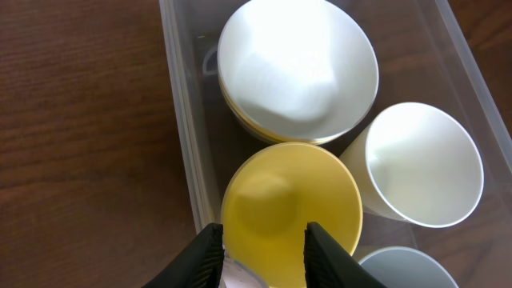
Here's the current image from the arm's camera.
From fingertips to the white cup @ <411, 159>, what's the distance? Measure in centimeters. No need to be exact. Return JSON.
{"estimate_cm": 16}
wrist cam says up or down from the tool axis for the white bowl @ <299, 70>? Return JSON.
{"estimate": "up"}
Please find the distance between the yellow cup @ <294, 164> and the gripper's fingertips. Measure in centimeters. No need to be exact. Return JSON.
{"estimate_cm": 7}
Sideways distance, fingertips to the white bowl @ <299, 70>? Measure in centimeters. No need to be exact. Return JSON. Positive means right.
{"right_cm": 4}
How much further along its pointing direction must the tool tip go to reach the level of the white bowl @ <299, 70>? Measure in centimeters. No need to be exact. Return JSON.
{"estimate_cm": 17}
